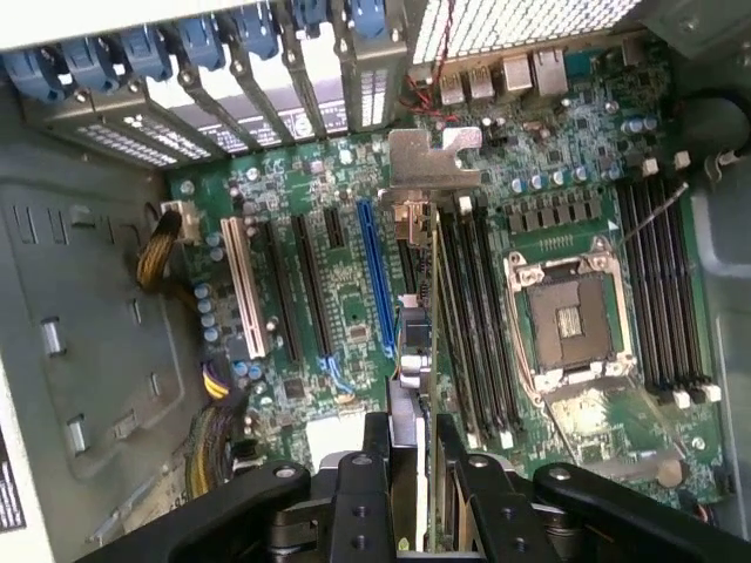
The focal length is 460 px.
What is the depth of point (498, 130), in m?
0.286
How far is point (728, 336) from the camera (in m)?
0.285
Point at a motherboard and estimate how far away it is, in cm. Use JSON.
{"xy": [569, 317], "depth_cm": 29.6}
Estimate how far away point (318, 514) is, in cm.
9.7
